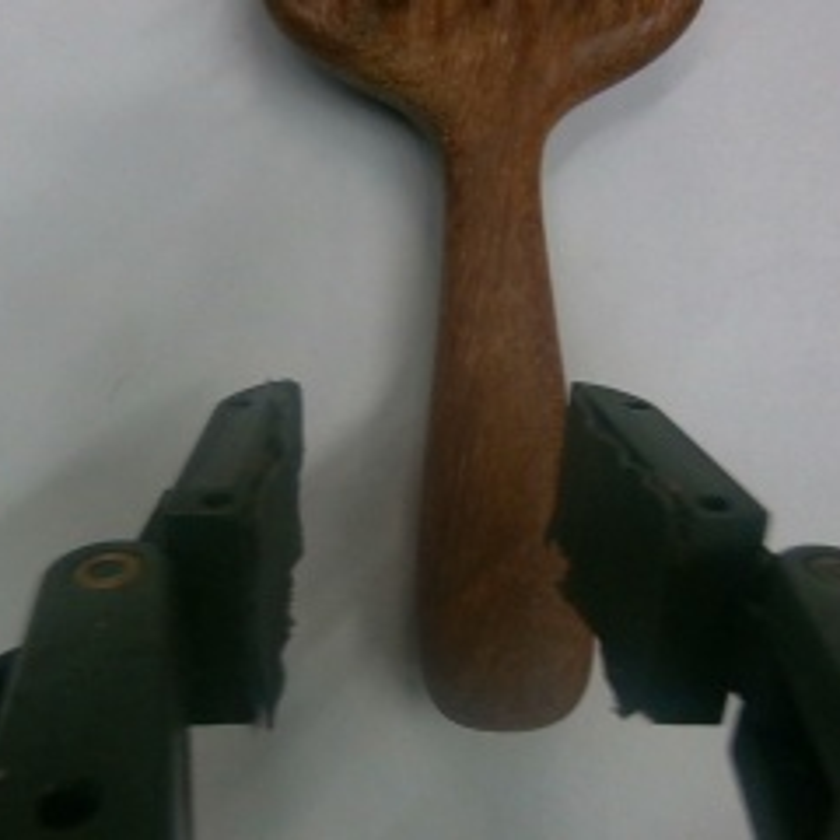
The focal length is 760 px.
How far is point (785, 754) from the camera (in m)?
0.064
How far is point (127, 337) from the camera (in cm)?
14.1
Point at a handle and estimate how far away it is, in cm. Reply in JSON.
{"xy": [505, 642], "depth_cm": 11.8}
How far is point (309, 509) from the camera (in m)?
0.141
